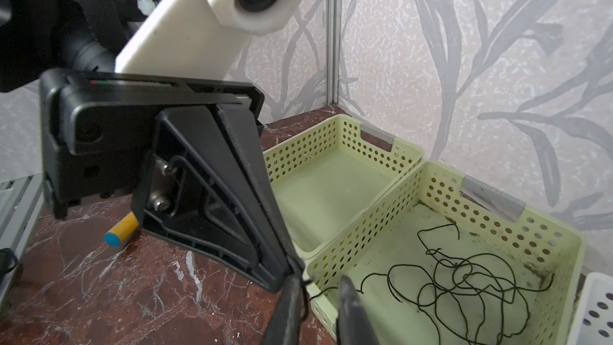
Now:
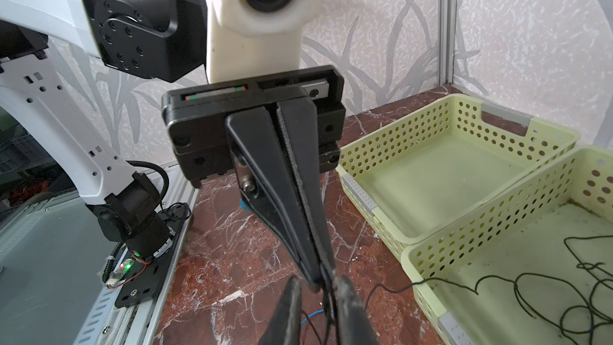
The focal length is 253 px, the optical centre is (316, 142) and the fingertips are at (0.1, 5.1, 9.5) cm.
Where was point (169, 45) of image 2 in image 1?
out of view
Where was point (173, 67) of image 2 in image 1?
[6, 70]
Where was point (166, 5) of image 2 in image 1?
out of view
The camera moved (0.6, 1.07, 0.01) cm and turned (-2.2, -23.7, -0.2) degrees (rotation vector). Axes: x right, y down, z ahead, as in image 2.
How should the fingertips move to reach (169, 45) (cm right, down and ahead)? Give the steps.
Match in image 1: out of view, so can't triangulate
Estimated depth: about 18.3 cm
Right of the camera: about -10.7 cm
Down from the camera: about -6.5 cm
From the fingertips = (right, down, depth) - fingertips = (-10.7, -6.5, 18.3) - (0.1, 5.1, 9.5) = (-10.8, -11.6, 8.8) cm
Between the fingers? no
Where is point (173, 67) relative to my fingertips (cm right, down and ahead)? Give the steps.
Match in image 1: (6, 70)
Lens distortion: small, but non-square pixels can throw off triangulation
Estimated depth: about 19.3 cm
Right of the camera: about -11.0 cm
Down from the camera: about -5.3 cm
From the fingertips = (right, down, depth) - fingertips = (-11.0, -5.3, 19.3) - (0.1, 5.1, 9.5) = (-11.1, -10.4, 9.8) cm
Between the fingers? no
